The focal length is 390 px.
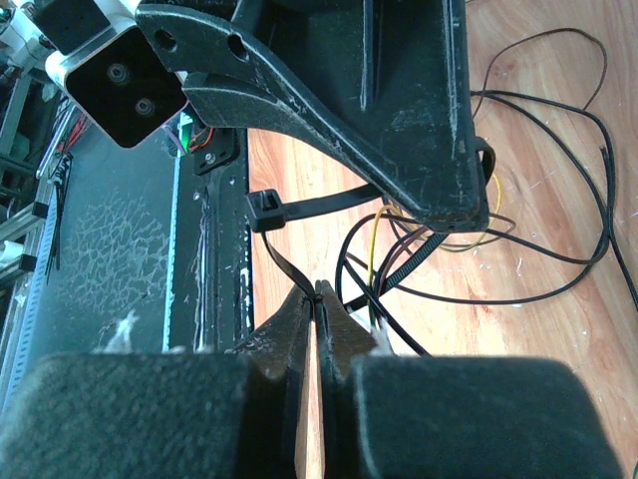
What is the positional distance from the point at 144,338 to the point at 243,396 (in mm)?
489

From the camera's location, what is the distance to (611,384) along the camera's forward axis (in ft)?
0.72

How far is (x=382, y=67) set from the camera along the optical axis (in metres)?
0.10

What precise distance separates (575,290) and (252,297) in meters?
0.27

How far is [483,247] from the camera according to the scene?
0.28 m

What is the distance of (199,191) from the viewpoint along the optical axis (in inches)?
19.47

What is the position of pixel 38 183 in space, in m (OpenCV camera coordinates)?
(-0.588, -0.114, 0.812)

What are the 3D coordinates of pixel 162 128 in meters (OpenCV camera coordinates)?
(-0.237, -0.168, 0.596)

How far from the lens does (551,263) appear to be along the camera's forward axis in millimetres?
255

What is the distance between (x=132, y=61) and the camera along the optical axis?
161 millimetres

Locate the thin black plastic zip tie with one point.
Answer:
(319, 203)

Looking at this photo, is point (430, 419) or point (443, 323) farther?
point (443, 323)

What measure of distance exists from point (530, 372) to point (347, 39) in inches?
3.97

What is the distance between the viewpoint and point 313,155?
0.40 meters

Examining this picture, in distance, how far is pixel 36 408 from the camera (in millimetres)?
31

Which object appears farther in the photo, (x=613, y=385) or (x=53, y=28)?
(x=613, y=385)

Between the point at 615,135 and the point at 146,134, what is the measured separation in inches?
11.50

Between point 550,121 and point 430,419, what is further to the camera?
point 550,121
